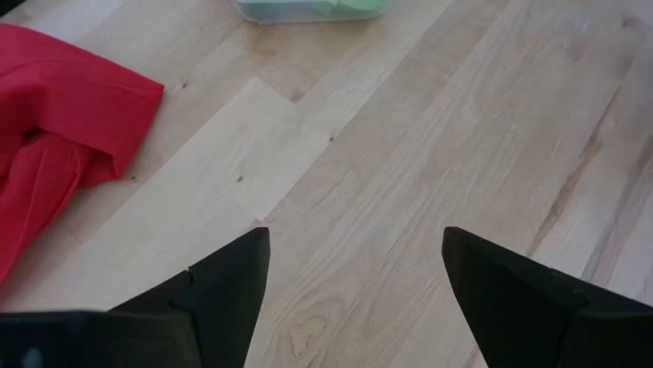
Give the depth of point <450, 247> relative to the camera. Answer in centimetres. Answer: ~10.2 cm
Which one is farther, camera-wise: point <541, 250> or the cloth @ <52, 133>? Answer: Point <541, 250>
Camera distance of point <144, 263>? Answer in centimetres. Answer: ~24.6 cm
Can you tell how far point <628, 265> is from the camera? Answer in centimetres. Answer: ~28.0 cm
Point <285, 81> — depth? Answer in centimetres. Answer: ~30.1 cm
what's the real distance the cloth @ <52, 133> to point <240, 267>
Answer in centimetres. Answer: ~23.7 cm
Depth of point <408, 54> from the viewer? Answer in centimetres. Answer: ~32.2 cm
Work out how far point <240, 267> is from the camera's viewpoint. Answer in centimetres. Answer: ~7.9 cm
